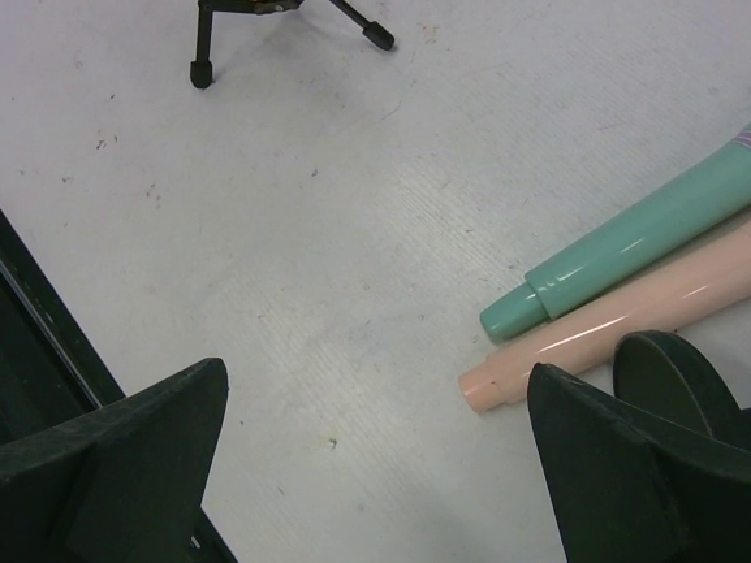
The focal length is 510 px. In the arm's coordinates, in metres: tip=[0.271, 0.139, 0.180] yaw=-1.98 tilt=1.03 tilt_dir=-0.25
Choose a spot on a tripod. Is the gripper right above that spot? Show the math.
Tripod: at (376, 33)
Spot straight below the gripper: (454, 379)
Gap right in the picture ~ -0.048 m
Gap up in the picture ~ 0.237 m
Picture right, in the arm's axes = (cos(yaw), sin(yaw)) = (cos(-1.98), sin(-1.98)) = (-0.398, -0.917)
Picture up, in the arm's axes = (-sin(yaw), cos(yaw)) = (0.917, -0.398)
Move = gap right * picture right + gap up * picture up = -0.048 * (-0.398, -0.917) + 0.237 * (0.917, -0.398) = (0.236, -0.050) m
Target = tip + move = (0.271, 0.139) + (0.236, -0.050) = (0.507, 0.089) m
Distance to move = sqrt(0.236**2 + (-0.050)**2) = 0.241 m
Lined up (within 0.02 m)? 0.241 >= 0.02, so no
